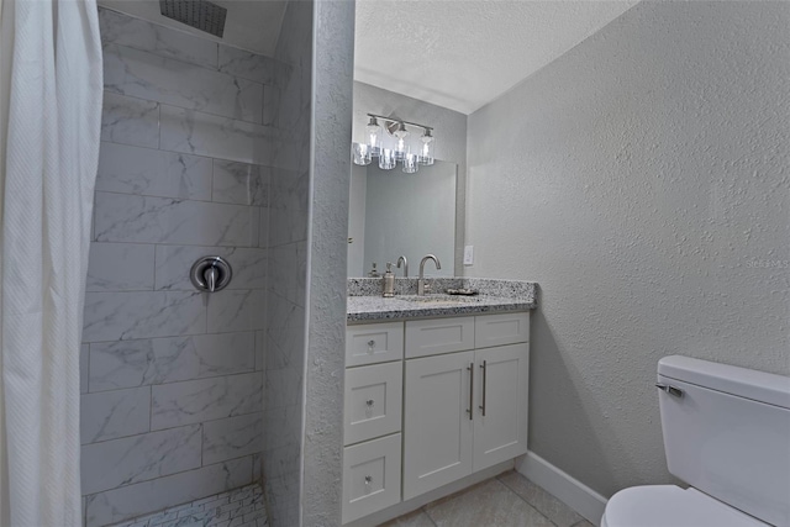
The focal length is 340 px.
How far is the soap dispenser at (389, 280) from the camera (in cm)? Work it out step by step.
Edges: (389, 262), (388, 297)
True span ≈ 19.5 cm
Apparent span = √((389 − 388)² + (297 − 262)²) = 35 px
Distance = focal length × true span / apparent span = 340 × 19.5 / 35 = 189.4 cm
